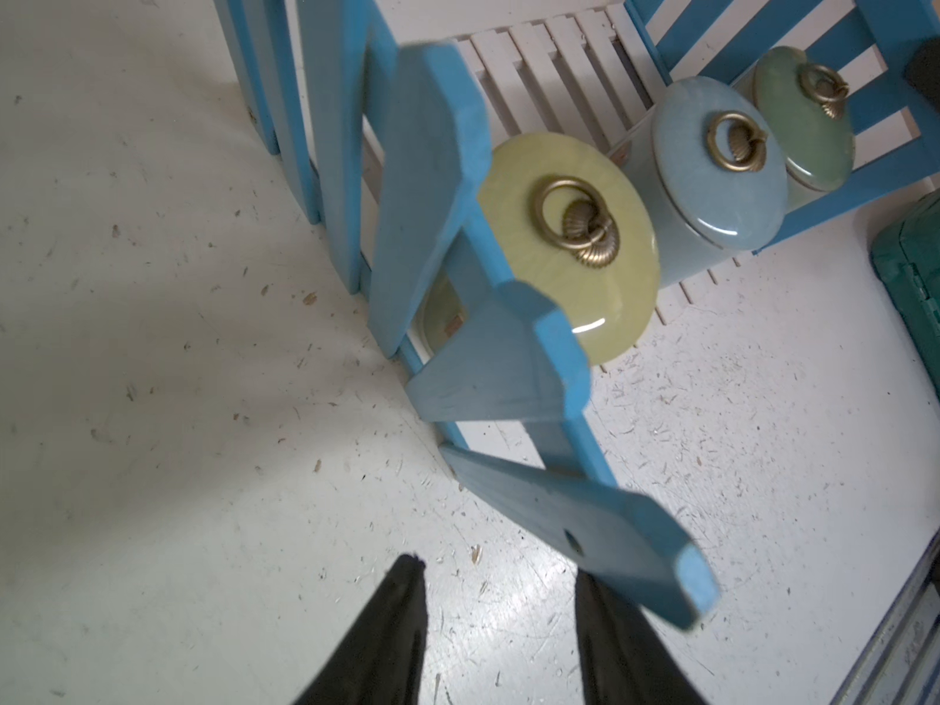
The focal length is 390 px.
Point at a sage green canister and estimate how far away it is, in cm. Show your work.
Location: (799, 94)
Opposite edges: (774, 48), (835, 189)
Size in the image = sqrt((835 - 774)^2 + (189 - 48)^2) = 154 px
True size ≈ 7.7 cm
Depth = focal length * true size / size in the image = 390 * 7.7 / 154 = 19.5 cm
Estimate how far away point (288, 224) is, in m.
0.200
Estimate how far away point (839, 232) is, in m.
0.394
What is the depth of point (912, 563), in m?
0.348
